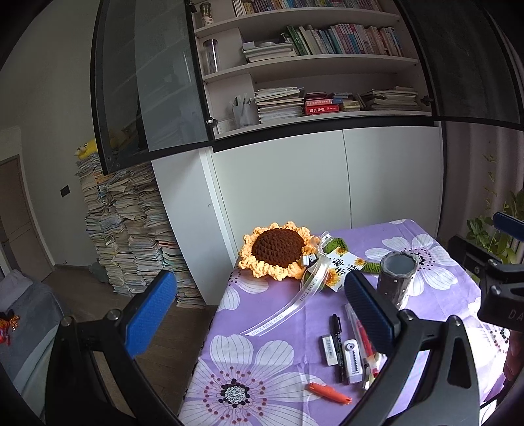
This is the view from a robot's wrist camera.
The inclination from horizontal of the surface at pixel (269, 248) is 36 degrees.
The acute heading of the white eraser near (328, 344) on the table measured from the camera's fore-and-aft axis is 7 degrees.
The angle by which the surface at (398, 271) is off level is 9 degrees.
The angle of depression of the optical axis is 20 degrees.
